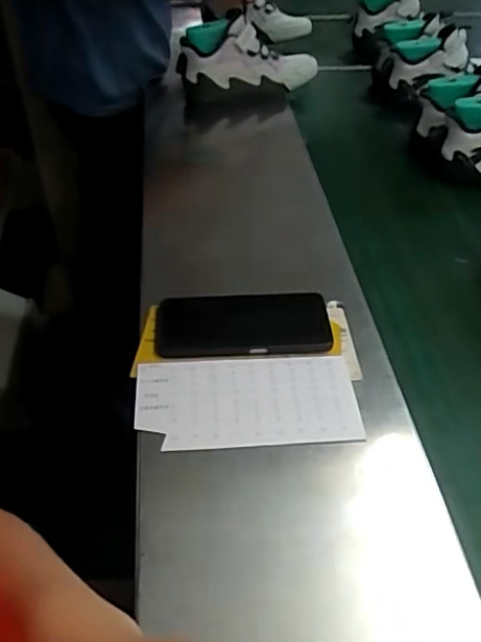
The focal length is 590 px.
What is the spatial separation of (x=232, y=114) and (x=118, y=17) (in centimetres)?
23.5

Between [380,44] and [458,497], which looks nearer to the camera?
[458,497]

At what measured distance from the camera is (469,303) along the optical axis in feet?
2.17

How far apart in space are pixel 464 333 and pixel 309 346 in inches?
7.29

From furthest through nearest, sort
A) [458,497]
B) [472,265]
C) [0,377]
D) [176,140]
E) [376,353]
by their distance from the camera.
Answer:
[0,377]
[176,140]
[472,265]
[376,353]
[458,497]

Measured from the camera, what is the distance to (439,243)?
0.75 m

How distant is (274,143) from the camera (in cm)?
92.0

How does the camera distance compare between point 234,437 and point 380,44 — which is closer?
point 234,437

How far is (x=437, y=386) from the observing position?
1.916 feet

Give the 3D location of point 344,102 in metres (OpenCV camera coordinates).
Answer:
(0.202, -0.422, 1.141)

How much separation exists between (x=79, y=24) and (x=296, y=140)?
43.5cm

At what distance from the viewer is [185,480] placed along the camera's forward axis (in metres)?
0.47

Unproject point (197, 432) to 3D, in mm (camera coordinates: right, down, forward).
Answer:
(-36, 95, 497)

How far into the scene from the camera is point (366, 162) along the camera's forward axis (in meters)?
0.94

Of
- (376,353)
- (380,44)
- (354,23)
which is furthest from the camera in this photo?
(354,23)

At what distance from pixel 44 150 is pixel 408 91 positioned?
2.983 feet

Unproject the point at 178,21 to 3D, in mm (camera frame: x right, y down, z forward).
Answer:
(-148, -719, 1418)

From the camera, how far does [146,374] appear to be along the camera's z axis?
0.54 metres

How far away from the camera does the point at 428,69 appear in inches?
38.22

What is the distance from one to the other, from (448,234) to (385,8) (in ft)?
2.10

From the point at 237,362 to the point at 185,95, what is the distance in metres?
0.61

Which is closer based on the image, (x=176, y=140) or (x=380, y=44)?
(x=176, y=140)

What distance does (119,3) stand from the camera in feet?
3.05
